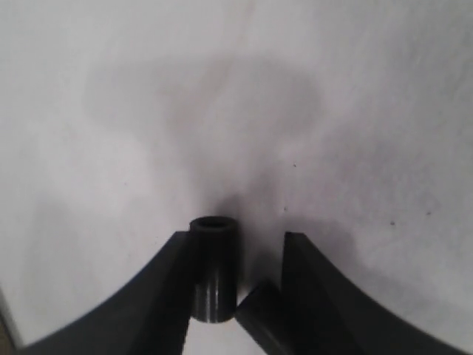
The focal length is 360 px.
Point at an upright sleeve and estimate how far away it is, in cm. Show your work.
Location: (215, 267)
Opposite edges: (215, 217), (215, 322)
Apparent span = 322 - 217 = 105 px
Physical span: about 3.4 cm
Depth = focal length * physical span / apparent span = 360 * 3.4 / 105 = 11.7 cm
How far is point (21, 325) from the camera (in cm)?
18.1
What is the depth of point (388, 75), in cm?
10.5
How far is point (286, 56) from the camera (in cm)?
11.5
